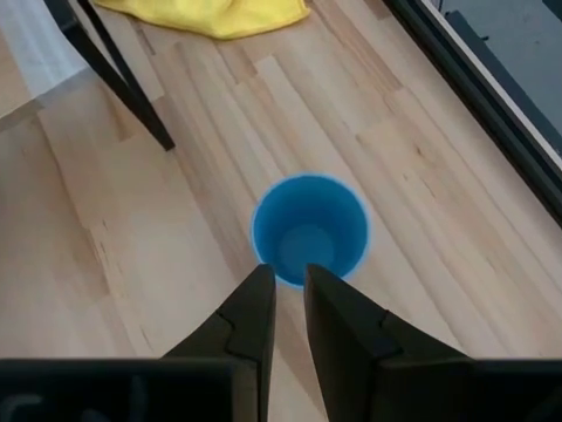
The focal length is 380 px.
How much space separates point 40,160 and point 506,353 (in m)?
0.48

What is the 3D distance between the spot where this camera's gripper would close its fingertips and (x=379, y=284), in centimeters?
25.4

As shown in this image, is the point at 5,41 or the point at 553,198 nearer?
the point at 5,41

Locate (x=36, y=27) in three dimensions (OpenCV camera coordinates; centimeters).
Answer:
(-16.5, -12.4, 24.7)

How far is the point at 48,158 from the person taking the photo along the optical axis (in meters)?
0.39

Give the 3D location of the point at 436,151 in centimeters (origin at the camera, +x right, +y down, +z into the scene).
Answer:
(14.7, -5.6, 37.3)

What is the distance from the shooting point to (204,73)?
40.4 cm

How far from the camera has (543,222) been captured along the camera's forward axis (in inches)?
13.92

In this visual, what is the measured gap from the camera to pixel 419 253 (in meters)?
0.35

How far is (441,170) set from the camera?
1.209ft

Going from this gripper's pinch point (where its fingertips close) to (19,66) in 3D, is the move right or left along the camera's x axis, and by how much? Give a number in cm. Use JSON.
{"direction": "left", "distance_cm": 17.7}

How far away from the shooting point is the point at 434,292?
13.47 inches

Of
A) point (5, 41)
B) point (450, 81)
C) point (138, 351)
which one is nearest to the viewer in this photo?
point (5, 41)

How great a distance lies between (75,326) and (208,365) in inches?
14.62

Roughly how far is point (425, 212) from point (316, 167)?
0.11m

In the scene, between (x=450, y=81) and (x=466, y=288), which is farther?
(x=450, y=81)

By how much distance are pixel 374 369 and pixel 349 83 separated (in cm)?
36.9

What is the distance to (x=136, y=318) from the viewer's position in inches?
13.53

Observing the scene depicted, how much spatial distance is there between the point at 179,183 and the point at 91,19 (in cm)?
23.1

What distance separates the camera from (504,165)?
0.37m

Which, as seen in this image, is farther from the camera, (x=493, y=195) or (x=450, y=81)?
(x=450, y=81)

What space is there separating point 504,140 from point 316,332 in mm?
345

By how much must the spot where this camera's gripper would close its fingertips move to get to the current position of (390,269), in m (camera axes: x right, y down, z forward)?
(0.094, 0.033, 0.239)

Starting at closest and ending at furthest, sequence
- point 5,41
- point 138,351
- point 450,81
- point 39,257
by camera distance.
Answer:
1. point 5,41
2. point 138,351
3. point 39,257
4. point 450,81

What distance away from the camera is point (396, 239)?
354mm

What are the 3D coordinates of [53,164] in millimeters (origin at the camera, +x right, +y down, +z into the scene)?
(-238, -48, 384)

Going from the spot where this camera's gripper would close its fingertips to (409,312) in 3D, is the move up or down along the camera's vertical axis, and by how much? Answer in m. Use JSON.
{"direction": "down", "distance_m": 0.069}
